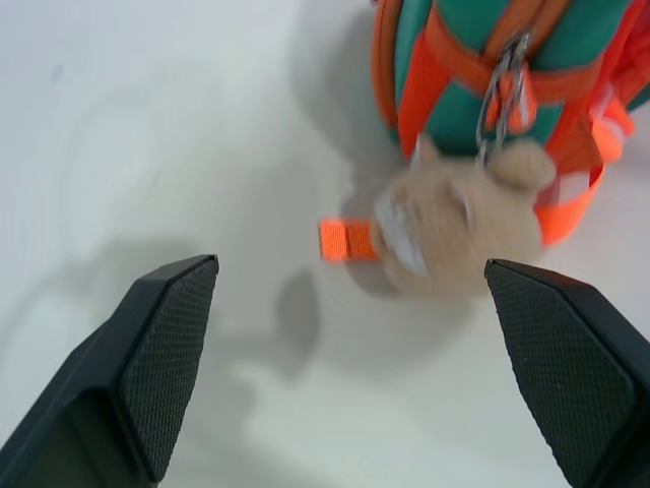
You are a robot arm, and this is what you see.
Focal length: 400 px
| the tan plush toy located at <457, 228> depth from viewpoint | 14 centimetres |
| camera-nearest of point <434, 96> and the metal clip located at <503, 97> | the metal clip located at <503, 97> |
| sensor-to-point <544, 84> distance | 13 centimetres |
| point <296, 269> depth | 21 centimetres |
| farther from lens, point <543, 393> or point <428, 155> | point <428, 155> |
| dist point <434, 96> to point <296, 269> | 11 centimetres |
